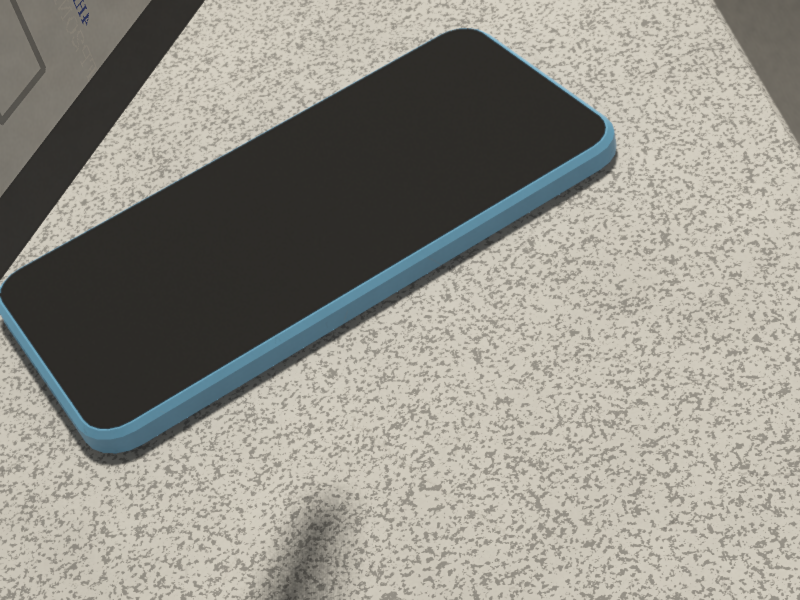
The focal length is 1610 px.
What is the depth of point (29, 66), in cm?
25.2
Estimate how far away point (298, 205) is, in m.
0.420
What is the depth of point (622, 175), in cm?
41.4
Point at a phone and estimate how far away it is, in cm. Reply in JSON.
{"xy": [296, 234], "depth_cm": 41.2}
